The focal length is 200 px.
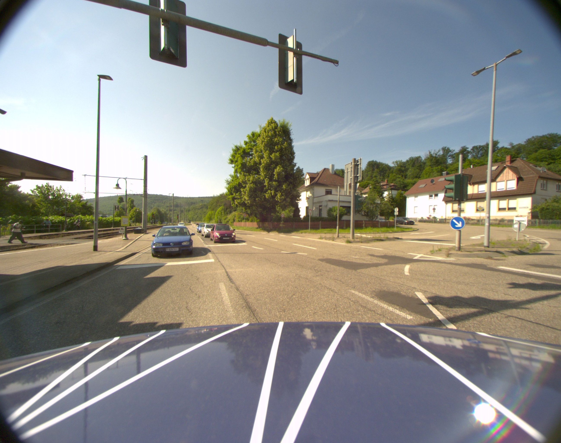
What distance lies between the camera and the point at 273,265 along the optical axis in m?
7.67

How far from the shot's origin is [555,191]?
31.4 meters

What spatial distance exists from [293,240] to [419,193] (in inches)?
1658

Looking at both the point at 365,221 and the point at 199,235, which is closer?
the point at 199,235

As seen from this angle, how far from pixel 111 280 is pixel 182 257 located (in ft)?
11.6

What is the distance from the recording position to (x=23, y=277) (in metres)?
5.97

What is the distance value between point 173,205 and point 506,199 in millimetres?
74912

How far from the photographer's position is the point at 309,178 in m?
38.8

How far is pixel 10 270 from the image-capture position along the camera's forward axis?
6758 millimetres

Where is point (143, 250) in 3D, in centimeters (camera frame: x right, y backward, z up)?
(-831, -1189, -164)

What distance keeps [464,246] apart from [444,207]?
3547 cm

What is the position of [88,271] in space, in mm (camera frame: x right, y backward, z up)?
(-6365, -6490, -1586)

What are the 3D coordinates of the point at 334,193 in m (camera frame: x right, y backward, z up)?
(9.77, -36.43, 5.58)

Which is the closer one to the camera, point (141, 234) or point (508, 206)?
point (141, 234)

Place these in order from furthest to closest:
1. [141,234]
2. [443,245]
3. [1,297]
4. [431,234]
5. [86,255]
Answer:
1. [141,234]
2. [431,234]
3. [443,245]
4. [86,255]
5. [1,297]

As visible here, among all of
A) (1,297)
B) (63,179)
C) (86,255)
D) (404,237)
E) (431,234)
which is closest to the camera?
(1,297)

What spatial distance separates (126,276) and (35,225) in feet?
107

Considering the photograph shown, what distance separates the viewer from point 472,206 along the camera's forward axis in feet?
117

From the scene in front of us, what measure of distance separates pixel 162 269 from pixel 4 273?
4572 millimetres

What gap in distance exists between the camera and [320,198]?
1299 inches

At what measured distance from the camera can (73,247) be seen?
43.6ft

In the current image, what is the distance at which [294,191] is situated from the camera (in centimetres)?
2786

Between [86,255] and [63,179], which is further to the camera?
[86,255]
